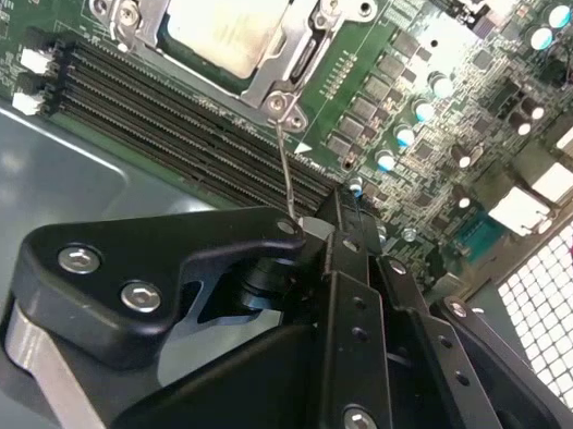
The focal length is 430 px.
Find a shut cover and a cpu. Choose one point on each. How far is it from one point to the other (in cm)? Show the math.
Shut cover: at (299, 45), depth: about 17.7 cm
Cpu: at (227, 16), depth: about 17.1 cm
Gap across the image: about 3.0 cm
Depth gap = 17.7 - 17.1 = 0.6 cm
Distance = sqrt(gap across the image^2 + depth gap^2) = sqrt(3.0^2 + 0.6^2) = 3.1 cm
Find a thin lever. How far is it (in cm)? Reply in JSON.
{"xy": [287, 169], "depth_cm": 21.0}
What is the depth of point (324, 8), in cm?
17.0
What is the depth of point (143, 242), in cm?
8.1
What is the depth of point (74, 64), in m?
0.19
